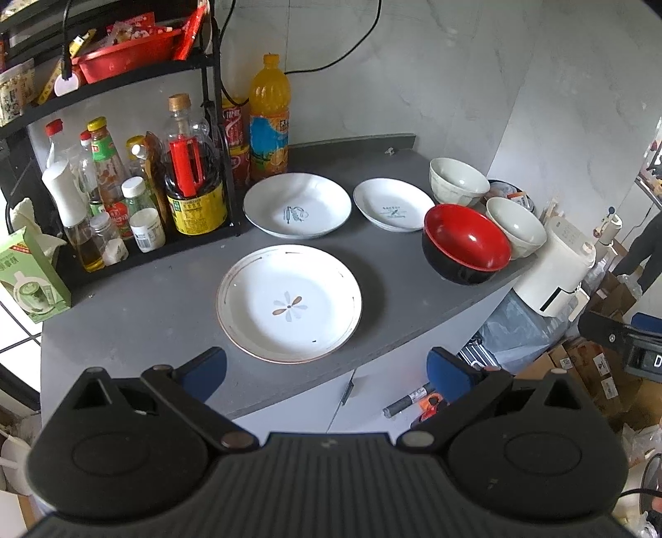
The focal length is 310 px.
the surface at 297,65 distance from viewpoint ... 22.2in
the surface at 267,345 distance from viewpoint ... 15.9in
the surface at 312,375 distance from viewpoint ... 15.6in
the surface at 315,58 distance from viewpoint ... 22.3in
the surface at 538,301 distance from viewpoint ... 31.3in
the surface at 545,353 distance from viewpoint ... 31.6in
